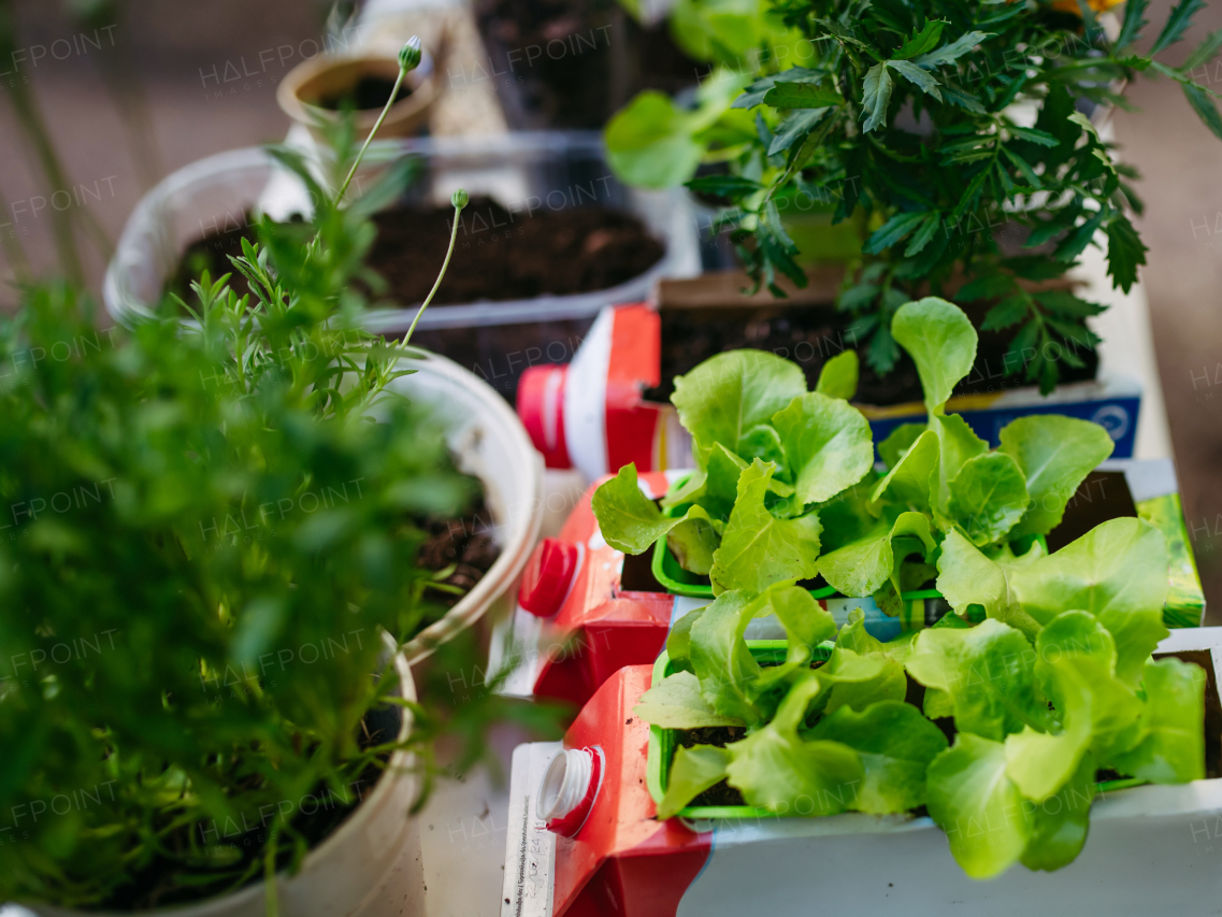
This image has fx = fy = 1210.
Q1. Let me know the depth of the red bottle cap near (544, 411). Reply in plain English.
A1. The red bottle cap near (544, 411) sits 16.4 in from the camera.

